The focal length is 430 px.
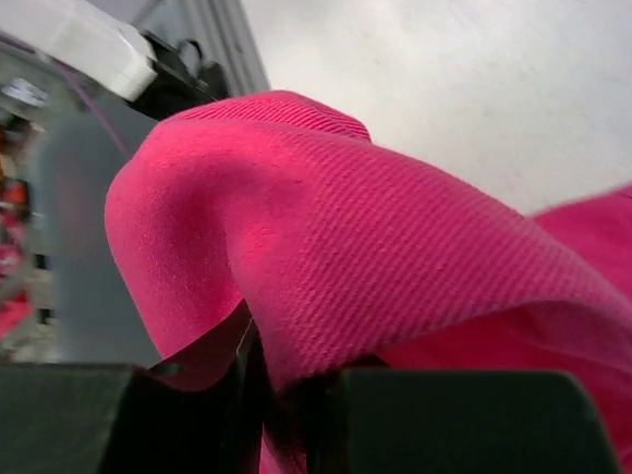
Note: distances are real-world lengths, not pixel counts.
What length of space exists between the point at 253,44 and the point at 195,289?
1.753ft

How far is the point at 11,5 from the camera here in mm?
354

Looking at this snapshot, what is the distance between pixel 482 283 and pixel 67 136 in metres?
0.94

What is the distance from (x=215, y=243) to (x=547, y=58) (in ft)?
1.24

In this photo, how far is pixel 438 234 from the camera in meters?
0.09

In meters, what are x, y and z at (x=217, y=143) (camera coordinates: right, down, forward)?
(-0.026, -0.025, 0.113)

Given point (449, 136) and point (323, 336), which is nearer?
point (323, 336)

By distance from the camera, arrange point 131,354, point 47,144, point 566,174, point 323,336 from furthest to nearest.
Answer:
point 47,144
point 131,354
point 566,174
point 323,336

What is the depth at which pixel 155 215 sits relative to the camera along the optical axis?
0.13m

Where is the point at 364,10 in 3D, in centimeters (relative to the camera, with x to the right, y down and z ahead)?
(5.6, -26.3, 49.8)

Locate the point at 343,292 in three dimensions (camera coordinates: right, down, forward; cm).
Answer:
(0.5, 1.1, 8.4)

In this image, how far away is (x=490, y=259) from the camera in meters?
0.09

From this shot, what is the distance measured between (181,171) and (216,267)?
35 millimetres

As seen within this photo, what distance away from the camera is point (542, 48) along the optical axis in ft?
1.27

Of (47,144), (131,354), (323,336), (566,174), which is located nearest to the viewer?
(323,336)

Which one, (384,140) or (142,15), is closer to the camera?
(384,140)

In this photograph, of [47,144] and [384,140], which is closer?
[384,140]

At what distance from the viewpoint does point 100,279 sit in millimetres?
698

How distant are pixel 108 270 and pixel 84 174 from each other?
0.690ft

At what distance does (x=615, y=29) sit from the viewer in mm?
358

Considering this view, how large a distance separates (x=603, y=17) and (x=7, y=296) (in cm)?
102.2

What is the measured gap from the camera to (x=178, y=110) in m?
0.50

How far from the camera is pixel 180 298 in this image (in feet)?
0.47
